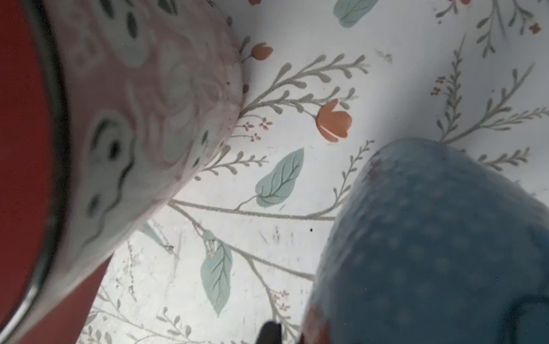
Of the pair the point at 521,133 and the point at 235,342, the one farther out is the point at 235,342.
Between the point at 322,141 and the point at 282,169, the distance is 0.022 m.
Going straight from the point at 521,133 to the point at 235,342 covers 0.162 m.
